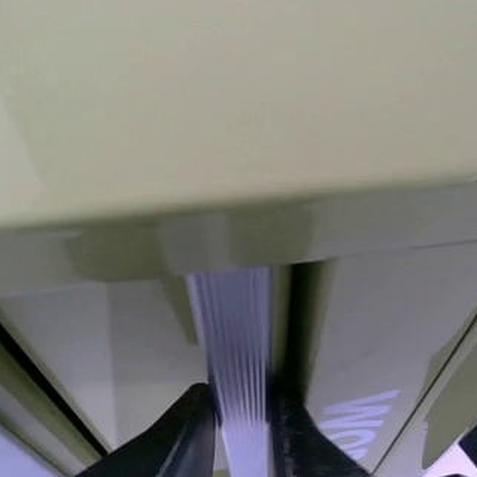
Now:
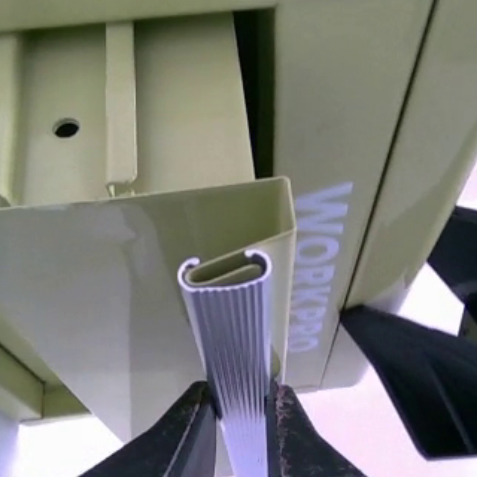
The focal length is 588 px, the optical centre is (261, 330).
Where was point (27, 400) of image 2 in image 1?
out of view
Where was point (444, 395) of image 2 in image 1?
out of view
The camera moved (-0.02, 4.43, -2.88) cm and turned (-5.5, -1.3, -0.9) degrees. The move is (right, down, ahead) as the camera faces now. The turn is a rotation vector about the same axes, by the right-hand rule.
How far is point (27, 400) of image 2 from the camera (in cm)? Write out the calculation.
Match in image 1: out of view, so can't triangulate
Depth by eye ≈ 30.4 cm
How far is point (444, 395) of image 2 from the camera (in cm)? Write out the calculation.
Match in image 1: out of view, so can't triangulate
Depth by eye ≈ 24.2 cm
